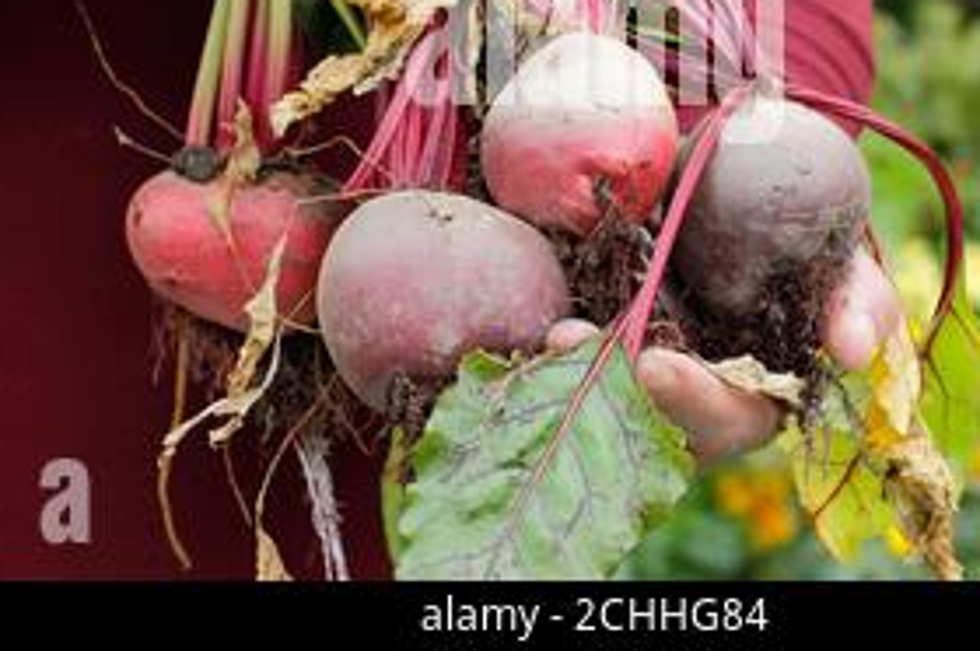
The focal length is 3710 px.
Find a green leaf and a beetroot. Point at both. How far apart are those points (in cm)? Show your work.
Green leaf: at (537, 470), depth ≈ 113.2 cm
Beetroot: at (432, 288), depth ≈ 114.3 cm
Offset in the image plane ≈ 6.4 cm
Depth offset = 114.3 - 113.2 = 1.1 cm
Straight-line distance = √(offset in the image plane² + depth offset²) = √(6.4² + 1.1²) = 6.5 cm
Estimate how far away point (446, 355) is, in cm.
115.3
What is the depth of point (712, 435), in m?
1.178
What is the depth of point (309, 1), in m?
1.255
